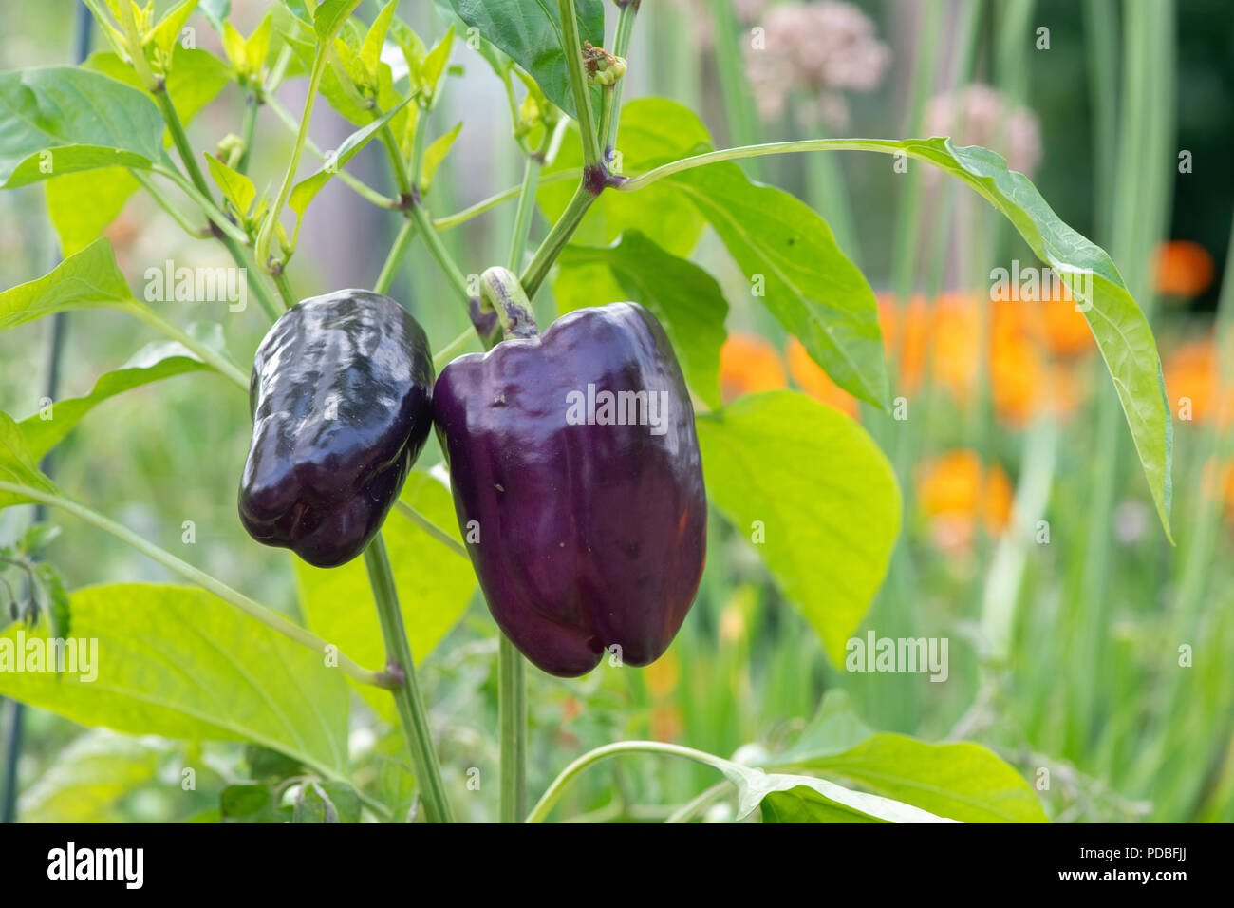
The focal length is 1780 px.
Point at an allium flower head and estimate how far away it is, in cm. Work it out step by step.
Location: (987, 125)
Endpoints: (930, 101), (1040, 147)
Size in the image = sqrt((1040 - 930)**2 + (147 - 101)**2) = 119 px
Real size ~ 5.9 cm
Distance = focal length * real size / size in the image = 1780 * 5.9 / 119 = 88.3 cm
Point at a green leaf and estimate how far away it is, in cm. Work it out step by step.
Location: (1072, 268)
Endpoints: (945, 139), (1171, 539)
Size in the image = sqrt((1171 - 945)**2 + (539 - 139)**2) = 459 px
Real size ~ 10.2 cm
Distance = focal length * real size / size in the image = 1780 * 10.2 / 459 = 39.6 cm
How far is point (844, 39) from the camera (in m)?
0.814
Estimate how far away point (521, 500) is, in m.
0.400
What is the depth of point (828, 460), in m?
0.516
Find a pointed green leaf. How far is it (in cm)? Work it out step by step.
Location: (806, 503)
Endpoints: (747, 397), (863, 614)
Size in the image = sqrt((863 - 747)**2 + (614 - 397)**2) = 246 px
Real size ~ 7.2 cm
Distance = focal length * real size / size in the image = 1780 * 7.2 / 246 = 52.1 cm
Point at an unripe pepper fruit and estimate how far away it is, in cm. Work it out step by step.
Location: (578, 484)
Endpoints: (555, 321), (596, 662)
Size in the image = sqrt((596 - 555)**2 + (662 - 321)**2) = 343 px
Real size ~ 7.8 cm
Distance = focal length * real size / size in the image = 1780 * 7.8 / 343 = 40.5 cm
